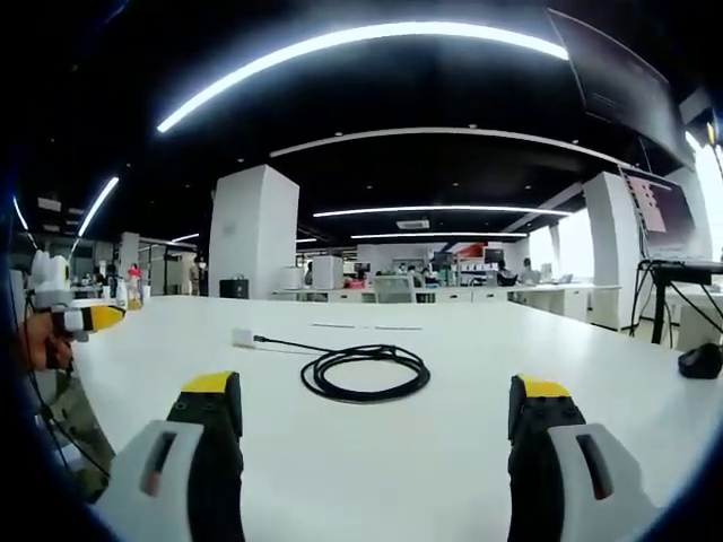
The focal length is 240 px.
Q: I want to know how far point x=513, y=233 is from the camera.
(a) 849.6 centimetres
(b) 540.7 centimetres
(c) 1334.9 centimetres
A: b
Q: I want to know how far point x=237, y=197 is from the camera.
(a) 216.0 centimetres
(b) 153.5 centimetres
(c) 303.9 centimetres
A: c
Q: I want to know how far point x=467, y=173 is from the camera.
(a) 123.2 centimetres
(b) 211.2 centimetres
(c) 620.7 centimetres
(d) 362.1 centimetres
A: d
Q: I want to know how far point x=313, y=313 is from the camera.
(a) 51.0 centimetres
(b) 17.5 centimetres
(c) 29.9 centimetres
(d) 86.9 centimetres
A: d
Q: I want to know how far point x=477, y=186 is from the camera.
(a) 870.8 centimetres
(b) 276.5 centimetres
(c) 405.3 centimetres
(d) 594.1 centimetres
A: c
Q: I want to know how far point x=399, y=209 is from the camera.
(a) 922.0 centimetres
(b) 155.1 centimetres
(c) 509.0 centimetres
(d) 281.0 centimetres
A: c
